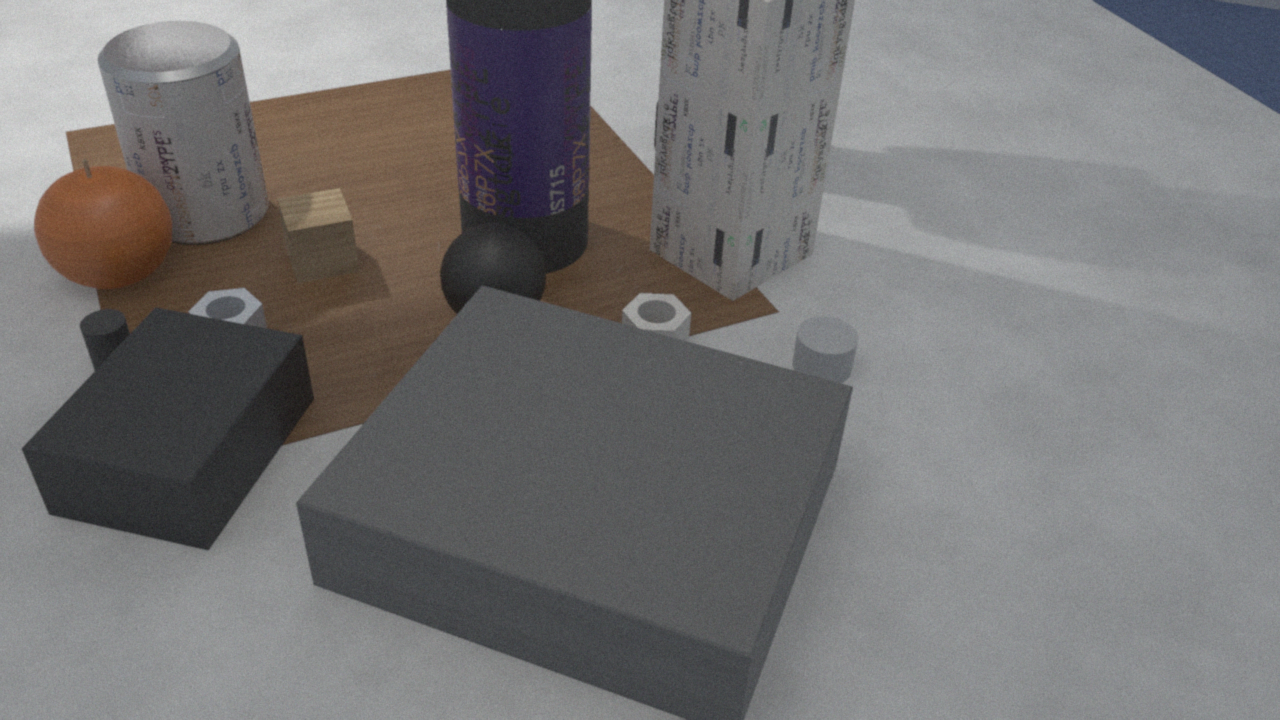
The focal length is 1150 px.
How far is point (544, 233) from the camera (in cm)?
65.3
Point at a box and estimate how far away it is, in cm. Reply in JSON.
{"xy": [585, 501], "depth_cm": 46.3}
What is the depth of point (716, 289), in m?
0.66
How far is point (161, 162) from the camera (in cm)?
63.9
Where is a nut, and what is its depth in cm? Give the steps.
Position in the image: (658, 315)
Opposite edges: (628, 304), (689, 320)
Size in the image = √((689 − 628)² + (320 − 304)²) = 63 px
Actual size ≈ 3.5 cm
Distance from the camera = focal length × actual size / size in the image = 1150 × 3.5 / 63 = 63.9 cm
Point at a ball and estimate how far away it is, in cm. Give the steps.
Position in the image: (491, 264)
Opposite edges: (440, 273), (542, 257)
Size in the image = √((542 − 440)² + (273 − 257)²) = 103 px
Actual size ≈ 5.4 cm
Distance from the camera = focal length × actual size / size in the image = 1150 × 5.4 / 103 = 60.3 cm
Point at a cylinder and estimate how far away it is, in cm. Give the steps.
Position in the image: (825, 348)
Opposite edges: (796, 341), (854, 354)
Size in the image = √((854 − 796)² + (354 − 341)²) = 59 px
Actual size ≈ 3.1 cm
Distance from the camera = focal length × actual size / size in the image = 1150 × 3.1 / 59 = 60.4 cm
